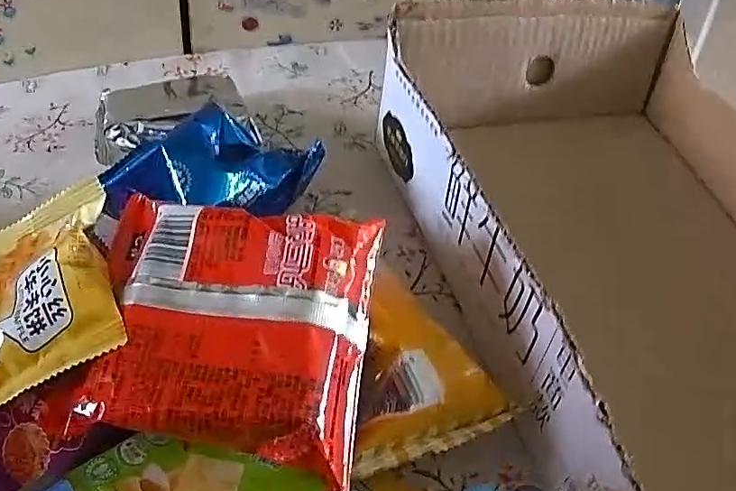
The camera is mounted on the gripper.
With the gripper at the image centre, which of its sides is more likely to bump the blue snack bag at x=212, y=160, right or left? Left
For a narrow frame that holds only half the photo, left or right, which half should go in so the large red packet at x=247, y=319 is excluded? Right
